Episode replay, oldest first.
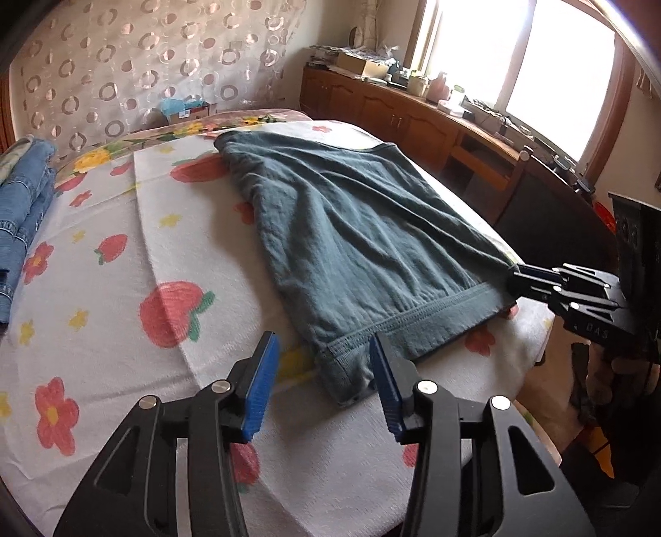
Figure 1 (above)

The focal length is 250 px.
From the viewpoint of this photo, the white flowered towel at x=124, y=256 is sixteen centimetres away.
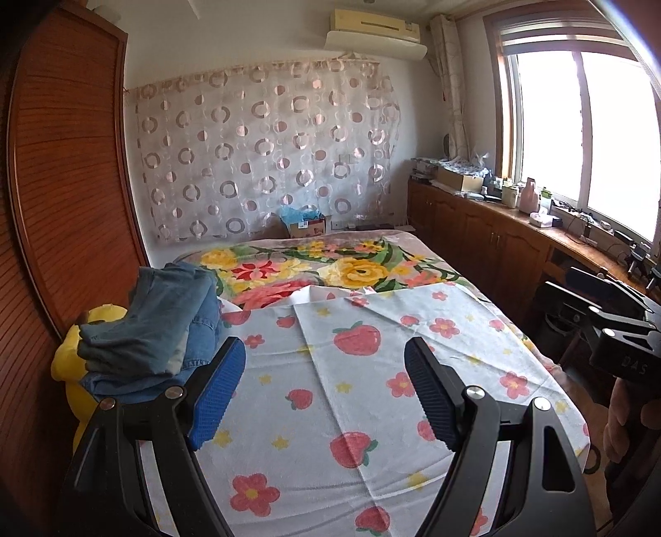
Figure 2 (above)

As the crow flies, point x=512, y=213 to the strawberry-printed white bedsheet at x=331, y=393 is one hundred fifty-six centimetres.
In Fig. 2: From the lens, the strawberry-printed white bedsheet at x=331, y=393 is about thirty centimetres away.
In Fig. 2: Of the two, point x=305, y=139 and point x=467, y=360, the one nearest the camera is point x=467, y=360.
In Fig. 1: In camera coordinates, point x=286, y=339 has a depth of fourteen centimetres.
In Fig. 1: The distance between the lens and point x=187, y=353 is thirteen centimetres.
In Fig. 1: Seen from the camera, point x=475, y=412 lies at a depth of six centimetres.
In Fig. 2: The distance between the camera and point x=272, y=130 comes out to one hundred sixty-seven centimetres.
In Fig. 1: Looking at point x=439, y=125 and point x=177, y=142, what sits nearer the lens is point x=177, y=142.
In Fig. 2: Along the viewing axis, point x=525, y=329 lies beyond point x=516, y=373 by eighty-five centimetres.
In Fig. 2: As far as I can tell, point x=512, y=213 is one hundred twenty-two centimetres from the camera.
